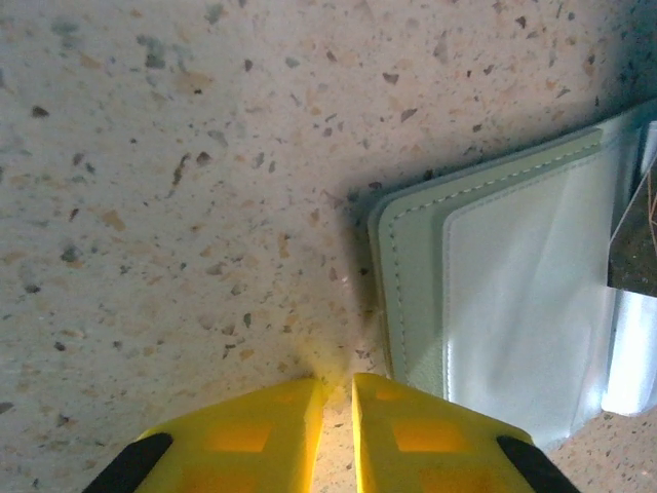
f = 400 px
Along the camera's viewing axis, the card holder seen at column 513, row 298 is 3.8 inches out.
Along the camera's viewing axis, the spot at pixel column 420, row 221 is 3.1 inches out.
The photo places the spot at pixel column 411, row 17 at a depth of 2.7 inches.
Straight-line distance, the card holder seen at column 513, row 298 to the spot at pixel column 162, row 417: 3.3 inches.
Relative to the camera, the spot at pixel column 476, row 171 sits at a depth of 3.3 inches.
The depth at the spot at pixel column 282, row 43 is 2.5 inches.
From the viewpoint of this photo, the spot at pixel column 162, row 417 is 3.1 inches away.
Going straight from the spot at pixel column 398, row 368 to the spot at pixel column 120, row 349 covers 2.3 inches.
